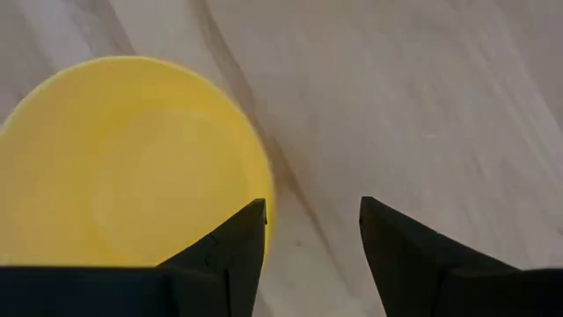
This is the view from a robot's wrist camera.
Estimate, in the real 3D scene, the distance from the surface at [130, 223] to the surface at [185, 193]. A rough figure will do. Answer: The surface at [130, 223] and the surface at [185, 193] are 3 centimeters apart.
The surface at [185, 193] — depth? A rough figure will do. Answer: The surface at [185, 193] appears at a camera distance of 16 centimeters.
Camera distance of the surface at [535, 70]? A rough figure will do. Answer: The depth at the surface at [535, 70] is 15 centimeters.
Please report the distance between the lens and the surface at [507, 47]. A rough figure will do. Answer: The depth at the surface at [507, 47] is 15 centimeters.
